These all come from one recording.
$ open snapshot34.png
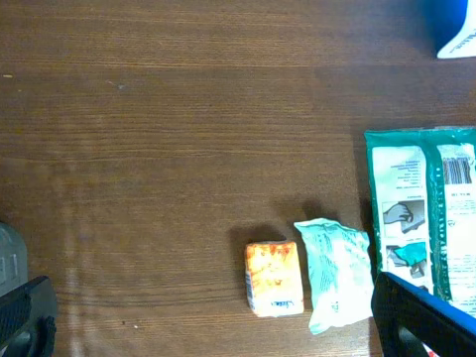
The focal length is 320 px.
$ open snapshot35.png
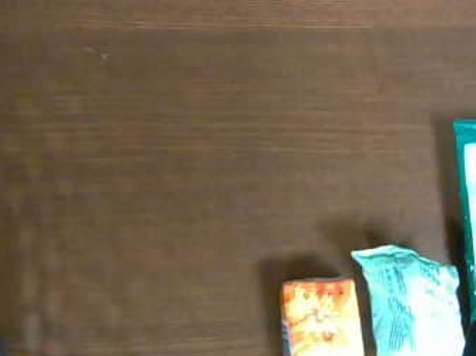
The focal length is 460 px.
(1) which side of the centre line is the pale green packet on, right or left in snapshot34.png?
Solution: right
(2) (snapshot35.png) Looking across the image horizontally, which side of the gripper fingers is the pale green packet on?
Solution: right
